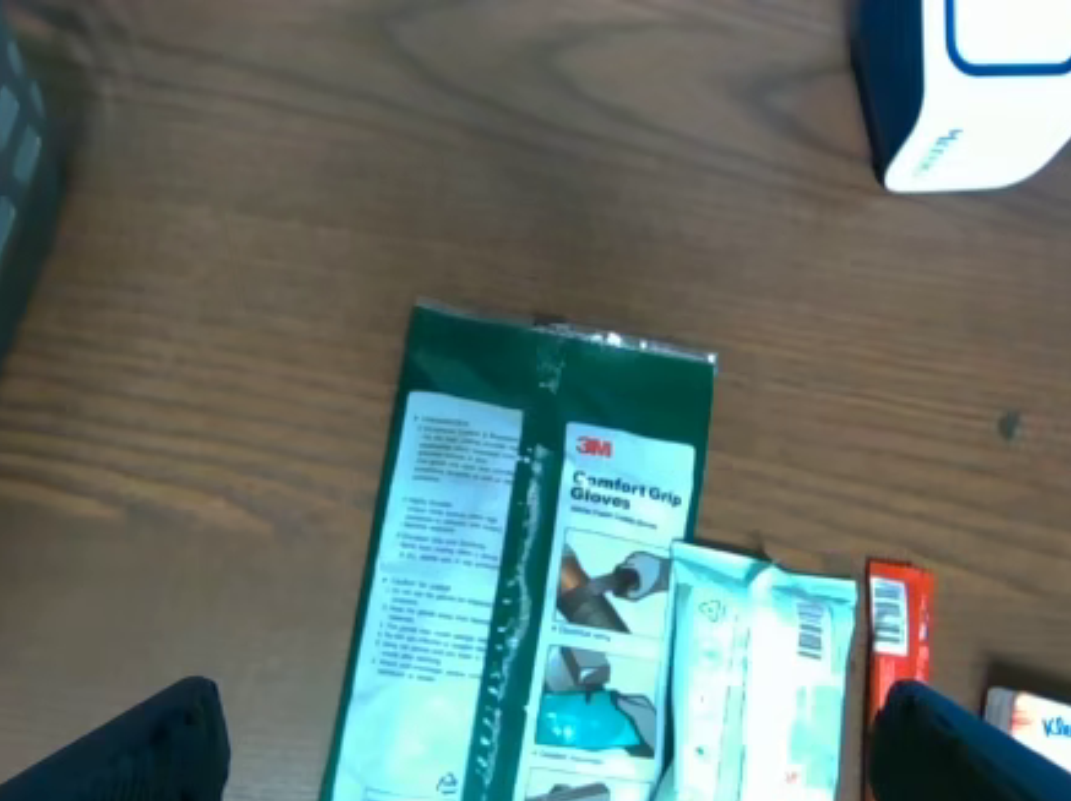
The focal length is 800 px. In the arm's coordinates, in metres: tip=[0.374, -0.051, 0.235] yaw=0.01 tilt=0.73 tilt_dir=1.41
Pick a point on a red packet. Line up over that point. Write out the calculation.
Red packet: pixel (898, 584)
Where the gripper would land: (453, 673)
Error right in the picture ≈ 0.196 m
Error up in the picture ≈ 0.039 m
Picture right, in the arm's axes = (cos(yaw), sin(yaw)) = (cos(0.01), sin(0.01)) = (1.000, 0.010)
Picture up, in the arm's axes = (-sin(yaw), cos(yaw)) = (-0.010, 1.000)
Move = error right * picture right + error up * picture up = 0.196 * (1.000, 0.010) + 0.039 * (-0.010, 1.000) = (0.196, 0.041) m
Goal = tip + move = (0.374, -0.051) + (0.196, 0.041) = (0.570, -0.010) m
Distance to move = sqrt(0.196^2 + 0.041^2) = 0.200 m
Lined up to begin with (within 0.02 m)? 0.200 >= 0.02, so no
